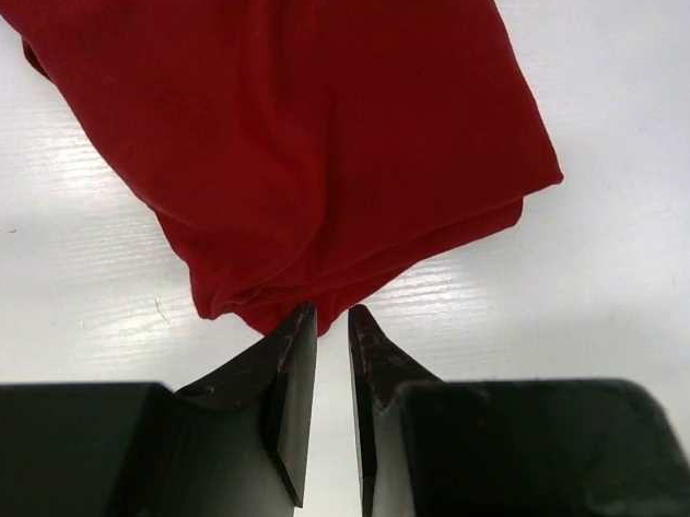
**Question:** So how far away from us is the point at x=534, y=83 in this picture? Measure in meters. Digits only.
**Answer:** 0.245

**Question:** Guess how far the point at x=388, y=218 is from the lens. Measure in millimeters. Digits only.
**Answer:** 216

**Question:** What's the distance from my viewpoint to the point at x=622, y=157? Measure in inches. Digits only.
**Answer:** 10.3

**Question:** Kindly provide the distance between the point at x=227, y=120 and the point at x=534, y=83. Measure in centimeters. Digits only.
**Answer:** 17.5

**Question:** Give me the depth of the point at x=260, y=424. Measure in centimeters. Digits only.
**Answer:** 6.4

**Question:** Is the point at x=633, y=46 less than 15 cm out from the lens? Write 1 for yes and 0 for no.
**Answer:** 0

